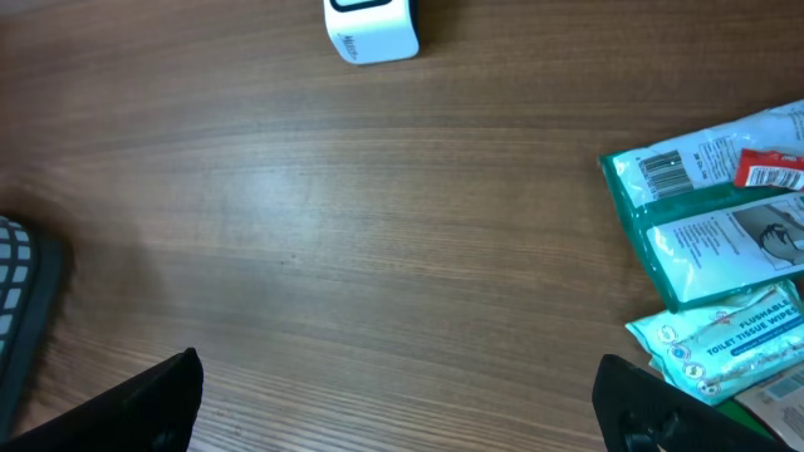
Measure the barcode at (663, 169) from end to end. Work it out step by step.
Real size ≈ 3.5 cm
Endpoints: (659, 154), (672, 195)
Size in pixels = √((672 - 659)² + (195 - 154)²) = 43 px
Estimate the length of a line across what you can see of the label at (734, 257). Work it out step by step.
Real size ≈ 5.8 cm
Endpoints: (722, 210), (742, 285)
Size in pixels = √((742 - 722)² + (285 - 210)²) = 78 px
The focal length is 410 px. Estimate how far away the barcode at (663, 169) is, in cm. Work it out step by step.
Depth = focal length · real size / size in pixels = 410 · 3.5 / 43 = 33.4 cm
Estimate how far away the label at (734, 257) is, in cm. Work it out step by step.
Depth = focal length · real size / size in pixels = 410 · 5.8 / 78 = 30.5 cm
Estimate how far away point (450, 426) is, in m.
0.379
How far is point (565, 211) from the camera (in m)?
0.370
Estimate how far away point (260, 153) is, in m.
0.490
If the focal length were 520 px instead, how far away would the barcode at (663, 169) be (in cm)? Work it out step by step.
Depth = focal length · real size / size in pixels = 520 · 3.5 / 43 = 42.3 cm
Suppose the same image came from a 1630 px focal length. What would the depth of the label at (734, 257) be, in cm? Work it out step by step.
Depth = focal length · real size / size in pixels = 1630 · 5.8 / 78 = 121.2 cm
